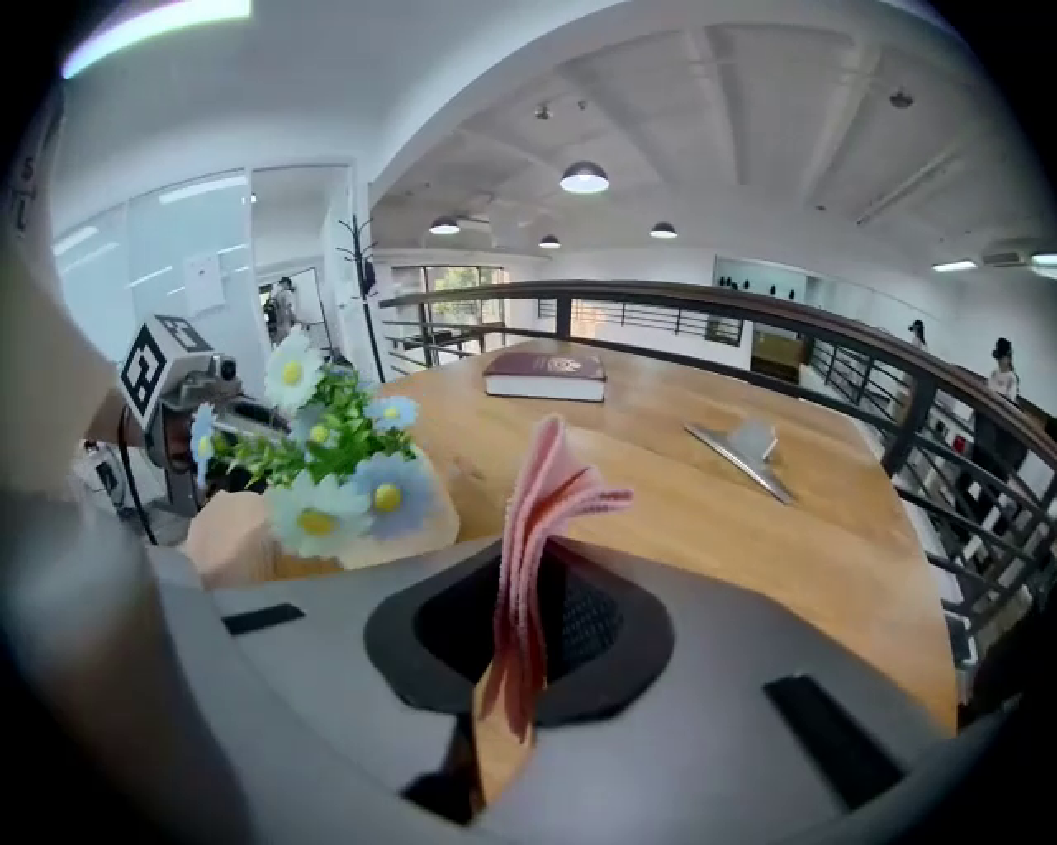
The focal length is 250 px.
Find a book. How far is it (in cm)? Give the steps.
Position in the image: (516, 373)
Edge pixels: (484, 372), (605, 379)
Size in pixels = √((605 - 484)² + (379 - 372)²) = 121 px
True size ≈ 21.0 cm
Depth = focal length · true size / size in pixels = 250 · 21.0 / 121 = 43.4 cm
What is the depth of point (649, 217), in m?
4.120
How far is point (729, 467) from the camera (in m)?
0.266
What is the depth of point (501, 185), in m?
3.814
